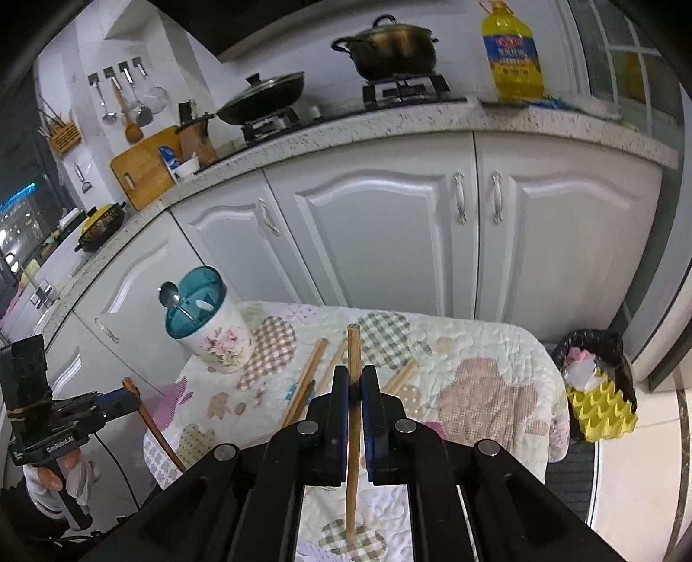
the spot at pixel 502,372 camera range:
0.279 m
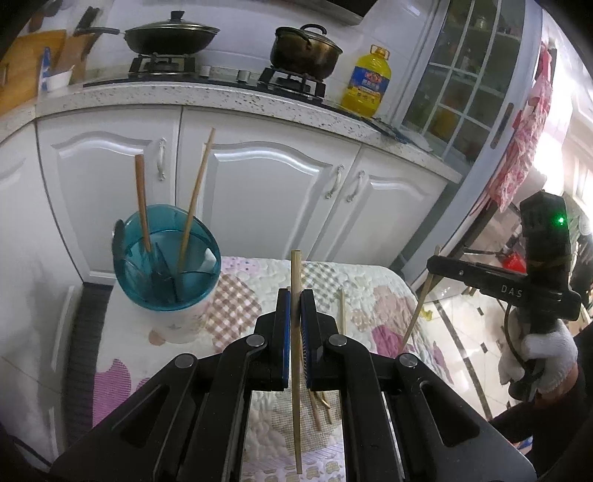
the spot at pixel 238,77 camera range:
0.446 m
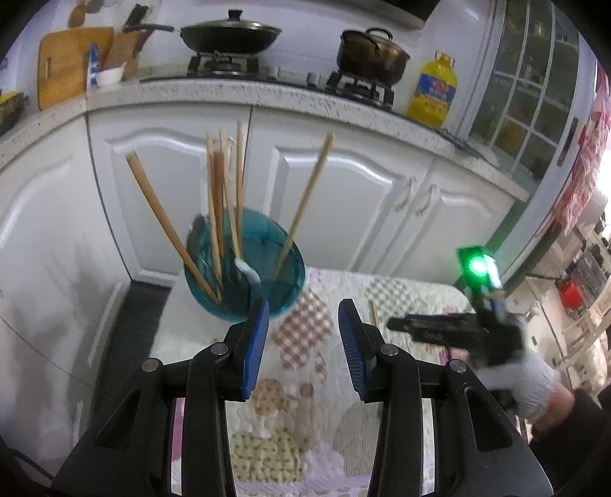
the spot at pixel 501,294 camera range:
0.157 m
